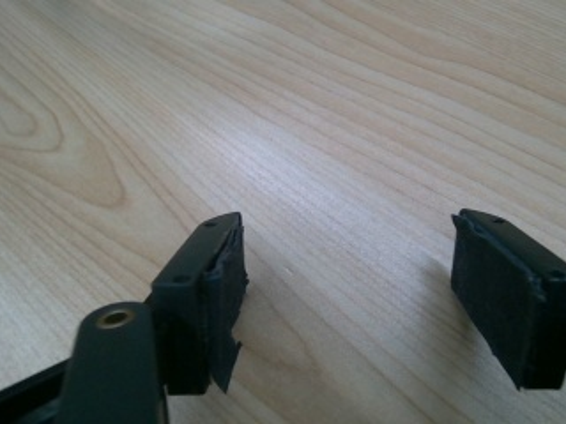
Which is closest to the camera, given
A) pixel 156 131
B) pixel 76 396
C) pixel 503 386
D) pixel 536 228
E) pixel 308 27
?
pixel 76 396

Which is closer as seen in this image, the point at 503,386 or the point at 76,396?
the point at 76,396

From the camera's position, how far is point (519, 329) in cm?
6.5

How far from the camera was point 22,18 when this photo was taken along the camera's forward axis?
18.5 centimetres

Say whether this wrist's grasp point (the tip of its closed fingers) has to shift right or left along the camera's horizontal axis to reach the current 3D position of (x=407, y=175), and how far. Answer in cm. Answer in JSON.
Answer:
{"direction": "right", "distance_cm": 2.2}

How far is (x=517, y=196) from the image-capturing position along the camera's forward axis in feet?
0.383

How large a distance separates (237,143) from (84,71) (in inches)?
3.04

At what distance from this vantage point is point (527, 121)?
0.436 feet

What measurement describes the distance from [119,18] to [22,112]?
0.204 ft

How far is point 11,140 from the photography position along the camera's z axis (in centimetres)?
14.6

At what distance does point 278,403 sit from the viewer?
94 millimetres

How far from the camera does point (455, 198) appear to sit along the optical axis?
11.8 centimetres

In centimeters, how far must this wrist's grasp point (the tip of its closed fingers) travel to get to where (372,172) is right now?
2.7

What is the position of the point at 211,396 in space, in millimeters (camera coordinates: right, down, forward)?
(-17, 45, 96)

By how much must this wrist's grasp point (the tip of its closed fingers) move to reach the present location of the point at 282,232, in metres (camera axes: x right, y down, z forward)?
(-0.019, 0.000, 0.006)

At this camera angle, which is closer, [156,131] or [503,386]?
[503,386]

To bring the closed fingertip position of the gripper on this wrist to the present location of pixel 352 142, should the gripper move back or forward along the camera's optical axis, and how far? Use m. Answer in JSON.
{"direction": "forward", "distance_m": 0.022}

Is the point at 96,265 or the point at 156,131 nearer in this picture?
the point at 96,265

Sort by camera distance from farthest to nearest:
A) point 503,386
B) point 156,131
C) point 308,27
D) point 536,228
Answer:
1. point 308,27
2. point 156,131
3. point 536,228
4. point 503,386

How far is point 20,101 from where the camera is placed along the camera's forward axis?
6.13 inches

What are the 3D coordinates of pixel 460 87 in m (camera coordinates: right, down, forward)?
(0.069, -0.049, 0.144)

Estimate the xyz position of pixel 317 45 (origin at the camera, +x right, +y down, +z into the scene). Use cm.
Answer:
(1.5, -7.1, 16.2)

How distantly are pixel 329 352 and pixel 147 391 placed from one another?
0.192 ft

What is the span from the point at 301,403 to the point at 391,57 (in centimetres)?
13.3

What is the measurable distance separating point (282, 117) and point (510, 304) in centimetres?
10.0

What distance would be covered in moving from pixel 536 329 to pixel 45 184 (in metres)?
0.144

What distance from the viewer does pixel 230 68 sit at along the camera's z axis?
6.23 inches
